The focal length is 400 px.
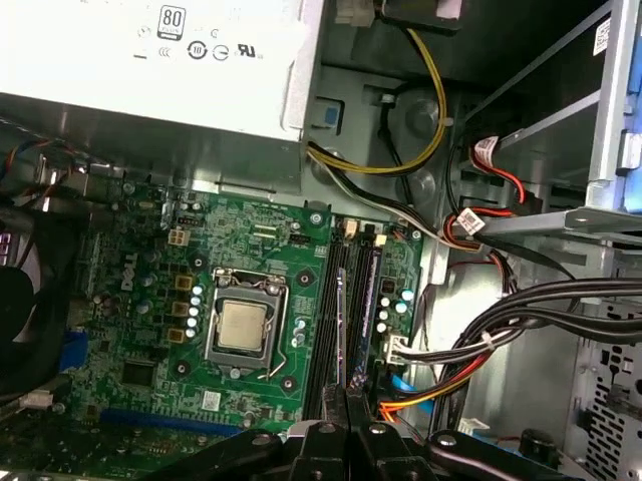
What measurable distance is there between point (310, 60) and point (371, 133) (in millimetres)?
162

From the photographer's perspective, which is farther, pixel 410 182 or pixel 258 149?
pixel 410 182

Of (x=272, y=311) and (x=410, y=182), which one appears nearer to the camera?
(x=272, y=311)

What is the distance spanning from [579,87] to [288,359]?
0.23m

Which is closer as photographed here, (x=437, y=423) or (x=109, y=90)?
(x=109, y=90)

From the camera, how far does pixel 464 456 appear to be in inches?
3.80

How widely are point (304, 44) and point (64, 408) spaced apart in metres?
0.28

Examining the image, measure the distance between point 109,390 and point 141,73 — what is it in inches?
8.98

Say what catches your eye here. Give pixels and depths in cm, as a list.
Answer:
- grey power supply (151, 60): 13.8 cm
- CPU socket (242, 325): 27.4 cm

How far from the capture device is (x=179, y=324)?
27.7cm

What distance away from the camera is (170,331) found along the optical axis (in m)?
0.27

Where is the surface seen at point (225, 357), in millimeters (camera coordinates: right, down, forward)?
(-66, 78, 273)

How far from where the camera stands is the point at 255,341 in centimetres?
27.5

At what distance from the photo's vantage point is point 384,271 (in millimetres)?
285

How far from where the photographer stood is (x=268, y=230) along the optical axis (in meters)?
0.28

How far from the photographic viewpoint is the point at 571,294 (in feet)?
0.70

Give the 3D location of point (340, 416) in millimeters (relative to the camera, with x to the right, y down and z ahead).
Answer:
(6, 56, 129)

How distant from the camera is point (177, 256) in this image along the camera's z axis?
0.28 m
